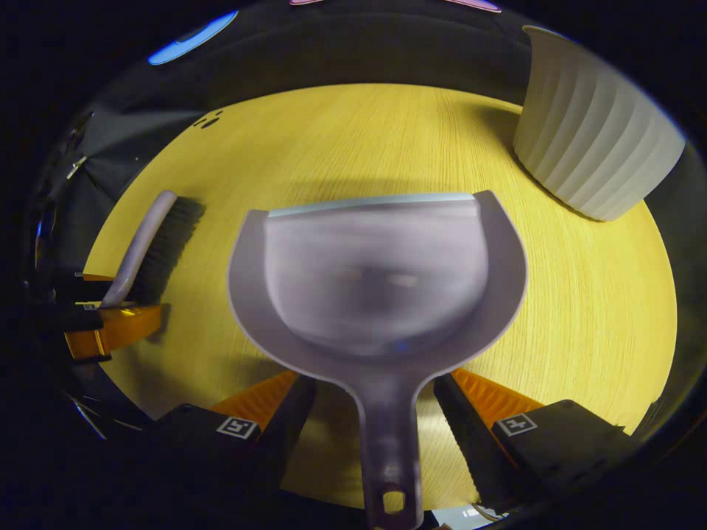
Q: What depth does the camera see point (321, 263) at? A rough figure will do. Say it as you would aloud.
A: Sixteen centimetres.
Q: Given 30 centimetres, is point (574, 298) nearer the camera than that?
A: Yep.
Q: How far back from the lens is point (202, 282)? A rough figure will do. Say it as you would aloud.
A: Twenty centimetres.
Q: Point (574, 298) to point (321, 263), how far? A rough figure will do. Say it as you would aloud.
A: Twenty-three centimetres.
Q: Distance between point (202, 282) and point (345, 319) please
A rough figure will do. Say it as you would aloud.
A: Sixteen centimetres.
